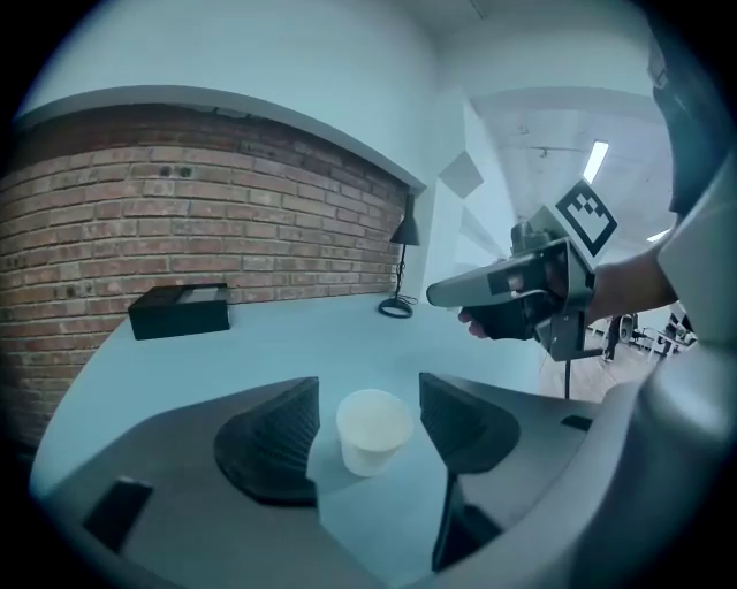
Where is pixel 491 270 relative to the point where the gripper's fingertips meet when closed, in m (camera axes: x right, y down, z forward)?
(0.099, -0.072, 0.026)

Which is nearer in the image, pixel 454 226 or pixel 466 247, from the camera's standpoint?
pixel 454 226

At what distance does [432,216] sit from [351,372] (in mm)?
893

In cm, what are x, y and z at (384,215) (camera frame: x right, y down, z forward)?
(7.1, -42.1, 90.8)

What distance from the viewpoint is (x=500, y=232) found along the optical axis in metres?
2.24

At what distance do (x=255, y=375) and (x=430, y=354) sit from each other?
15.35 inches

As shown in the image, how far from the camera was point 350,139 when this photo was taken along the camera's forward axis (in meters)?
0.54

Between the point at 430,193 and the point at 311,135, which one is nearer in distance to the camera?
the point at 311,135

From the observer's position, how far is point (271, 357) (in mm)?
320

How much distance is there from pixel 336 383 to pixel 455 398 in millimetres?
270

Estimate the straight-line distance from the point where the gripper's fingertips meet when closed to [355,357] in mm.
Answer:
281

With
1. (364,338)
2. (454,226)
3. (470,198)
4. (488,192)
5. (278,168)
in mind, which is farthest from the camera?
(488,192)

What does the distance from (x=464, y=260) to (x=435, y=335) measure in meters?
1.67

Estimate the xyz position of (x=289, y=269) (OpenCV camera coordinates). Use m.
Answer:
(-0.320, -0.088, 0.643)

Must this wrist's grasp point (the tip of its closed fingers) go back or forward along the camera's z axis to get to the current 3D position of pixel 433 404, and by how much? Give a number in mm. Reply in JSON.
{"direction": "back", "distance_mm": 32}

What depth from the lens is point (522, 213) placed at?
375.0 centimetres

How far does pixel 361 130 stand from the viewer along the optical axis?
53.4 centimetres

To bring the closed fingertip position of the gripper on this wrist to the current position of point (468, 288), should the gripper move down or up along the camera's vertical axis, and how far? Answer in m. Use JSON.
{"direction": "up", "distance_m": 0.057}

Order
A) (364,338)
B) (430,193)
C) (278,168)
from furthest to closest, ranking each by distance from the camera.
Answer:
(430,193) → (278,168) → (364,338)

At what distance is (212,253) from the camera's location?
44.3 centimetres

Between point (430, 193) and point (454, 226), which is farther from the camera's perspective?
point (454, 226)

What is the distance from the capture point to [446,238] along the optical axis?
103.3 centimetres

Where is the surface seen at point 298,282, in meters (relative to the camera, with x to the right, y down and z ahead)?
(-0.297, -0.040, 0.681)

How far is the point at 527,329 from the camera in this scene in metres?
0.16

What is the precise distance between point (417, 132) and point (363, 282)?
0.89 metres

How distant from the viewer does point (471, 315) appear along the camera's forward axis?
7.21 inches

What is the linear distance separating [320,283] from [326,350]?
426 millimetres
